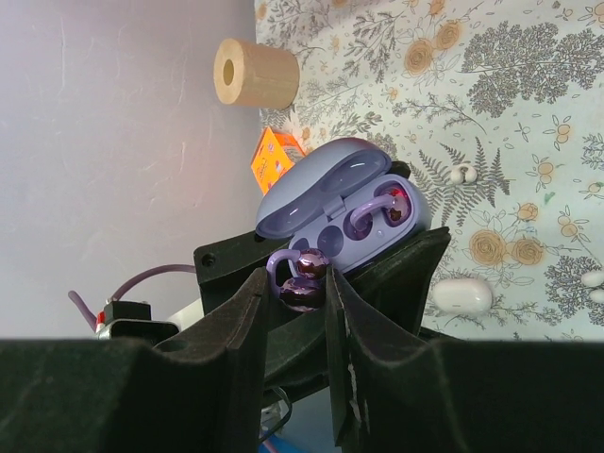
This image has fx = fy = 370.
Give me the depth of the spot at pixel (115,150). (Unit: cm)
The camera is 64.0 cm from the spot at pixel (115,150).
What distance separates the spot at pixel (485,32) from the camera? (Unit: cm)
I'd say 37.6 cm.
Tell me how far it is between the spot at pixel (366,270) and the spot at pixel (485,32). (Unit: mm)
About 355 mm, straight-line.
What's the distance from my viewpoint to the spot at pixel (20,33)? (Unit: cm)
Its depth is about 55.2 cm.
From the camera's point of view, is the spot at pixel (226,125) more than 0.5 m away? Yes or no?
Yes
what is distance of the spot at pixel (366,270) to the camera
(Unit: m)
The camera is 0.148 m from the spot at pixel (366,270).
